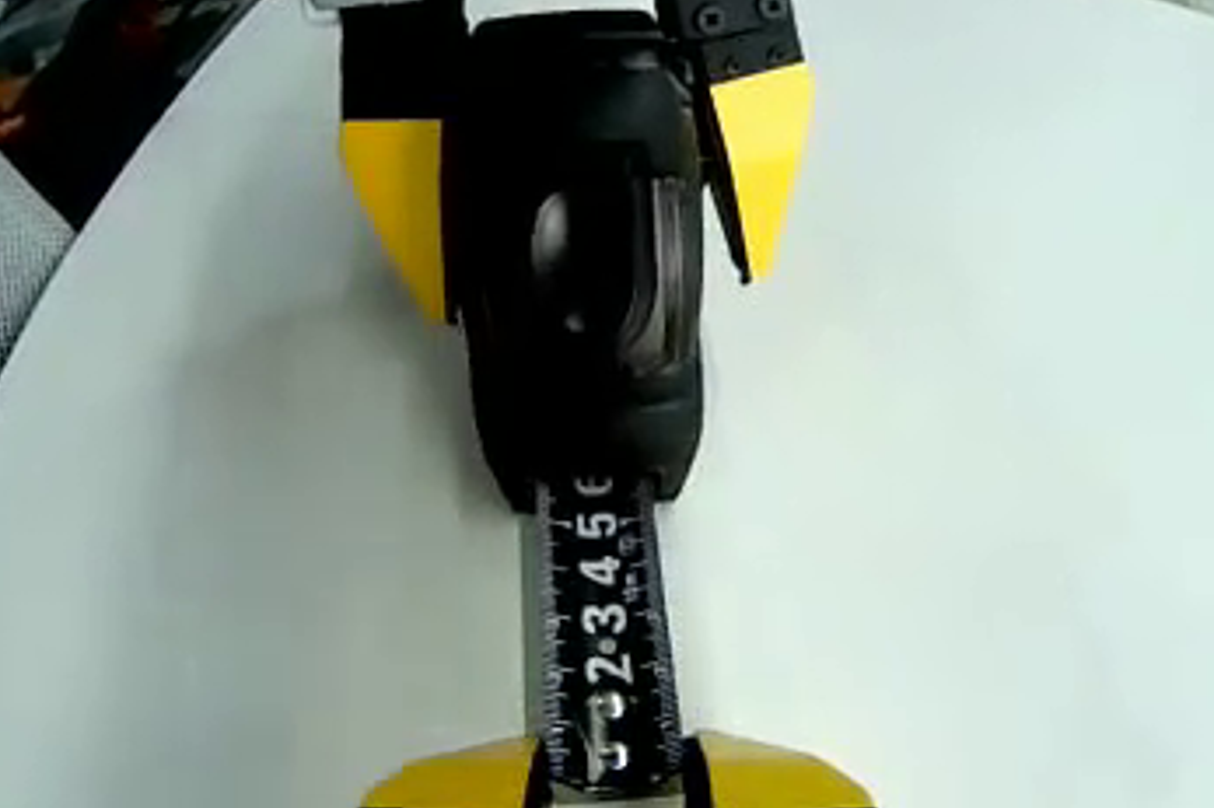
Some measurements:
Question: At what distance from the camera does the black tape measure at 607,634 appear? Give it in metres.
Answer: 0.126 metres

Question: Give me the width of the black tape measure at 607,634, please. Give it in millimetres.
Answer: 22 millimetres

